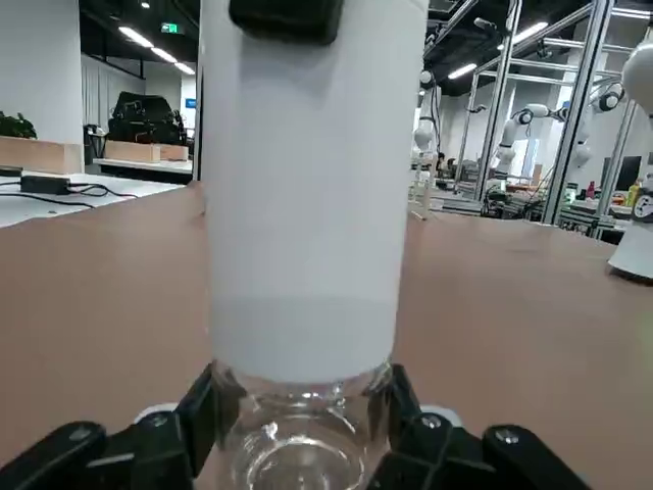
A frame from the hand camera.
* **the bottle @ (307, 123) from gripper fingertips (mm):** 101
